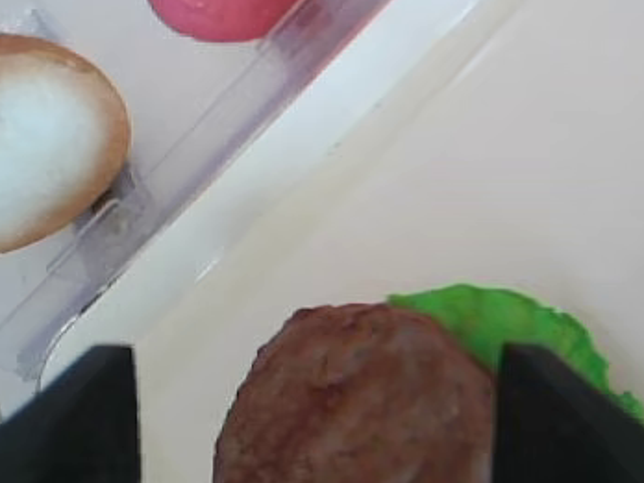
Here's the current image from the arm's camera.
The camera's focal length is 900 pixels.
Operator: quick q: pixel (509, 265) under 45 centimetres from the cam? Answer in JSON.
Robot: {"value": true}
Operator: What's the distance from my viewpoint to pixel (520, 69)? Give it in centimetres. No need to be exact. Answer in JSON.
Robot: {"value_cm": 29}
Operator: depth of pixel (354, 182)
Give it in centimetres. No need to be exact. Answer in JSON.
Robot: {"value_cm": 32}
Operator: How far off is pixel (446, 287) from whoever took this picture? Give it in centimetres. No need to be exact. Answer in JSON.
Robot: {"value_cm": 27}
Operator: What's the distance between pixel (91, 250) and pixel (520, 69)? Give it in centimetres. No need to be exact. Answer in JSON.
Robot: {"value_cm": 19}
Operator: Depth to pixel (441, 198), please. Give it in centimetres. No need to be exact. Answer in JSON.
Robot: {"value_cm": 30}
